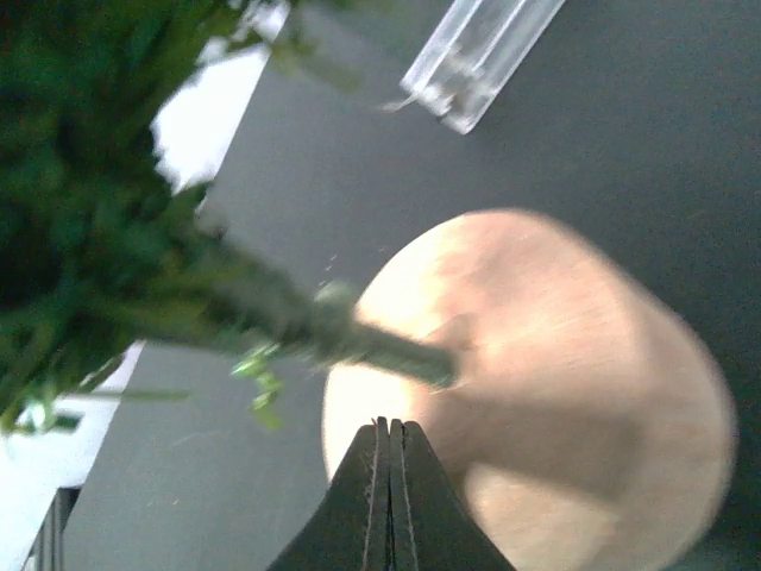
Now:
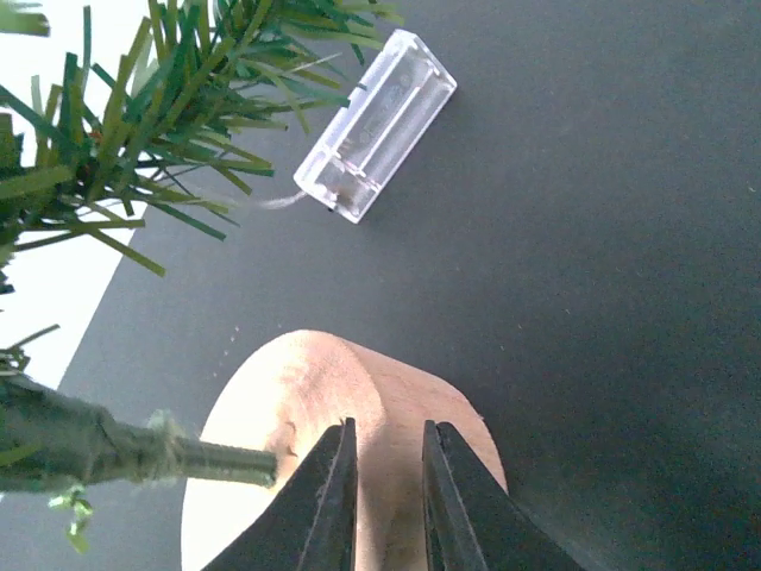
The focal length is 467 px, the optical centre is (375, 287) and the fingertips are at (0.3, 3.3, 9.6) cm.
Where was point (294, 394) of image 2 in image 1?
[465, 282]
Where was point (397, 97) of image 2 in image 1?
out of view
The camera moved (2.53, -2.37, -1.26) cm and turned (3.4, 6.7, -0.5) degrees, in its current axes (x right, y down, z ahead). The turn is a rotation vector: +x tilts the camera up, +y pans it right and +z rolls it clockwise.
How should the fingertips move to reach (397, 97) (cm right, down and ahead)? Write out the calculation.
Match in image 1: out of view, so can't triangulate
Depth ≈ 19.0 cm
Right of the camera = (x - centre x) × depth / focal length = (397 - 375) × 19.0 / 467 = 0.9 cm
Down from the camera = (y - centre y) × depth / focal length = (97 - 287) × 19.0 / 467 = -7.7 cm
Offset = (right, down, depth) - fingertips = (0.9, -7.7, 19.0) - (0.3, 3.3, 9.6) = (0.6, -11.0, 9.4) cm
Is that point where the fingertips would close? no
